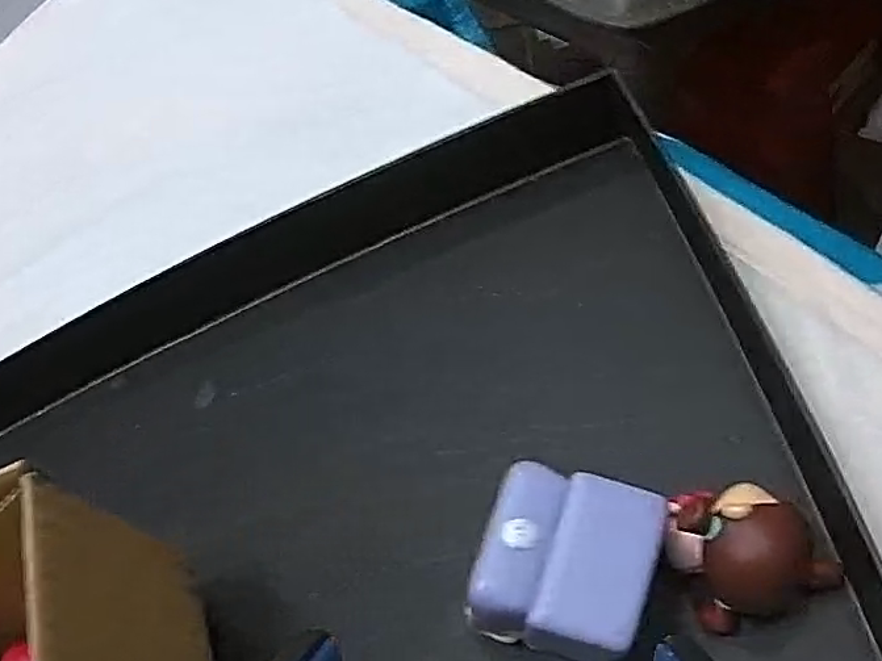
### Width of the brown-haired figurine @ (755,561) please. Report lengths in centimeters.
Approx. 3.2 cm.

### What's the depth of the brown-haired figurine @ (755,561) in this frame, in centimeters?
Approx. 23.6 cm.

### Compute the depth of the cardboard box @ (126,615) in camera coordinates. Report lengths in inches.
Approx. 9.7 in.

